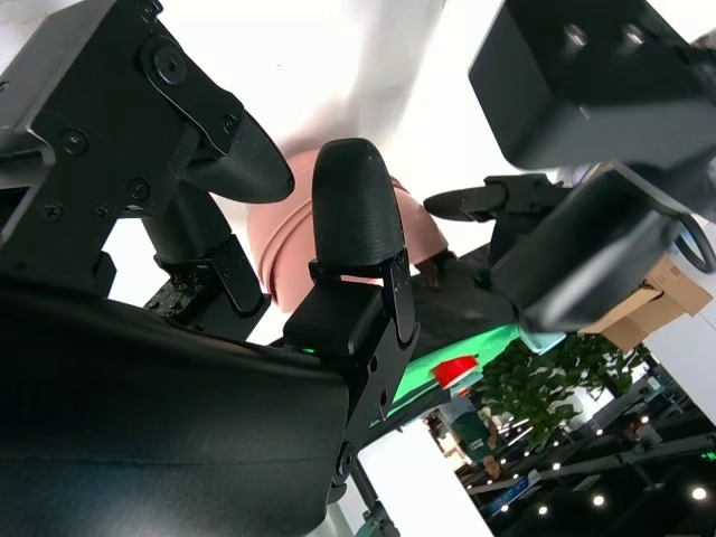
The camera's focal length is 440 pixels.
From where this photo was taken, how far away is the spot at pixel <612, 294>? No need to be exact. 0.2 m
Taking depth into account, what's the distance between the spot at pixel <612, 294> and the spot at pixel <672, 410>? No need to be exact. 5.7 m
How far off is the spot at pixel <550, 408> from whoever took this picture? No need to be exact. 3.6 m
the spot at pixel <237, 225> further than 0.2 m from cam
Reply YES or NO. YES
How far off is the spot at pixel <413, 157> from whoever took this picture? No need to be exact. 0.4 m
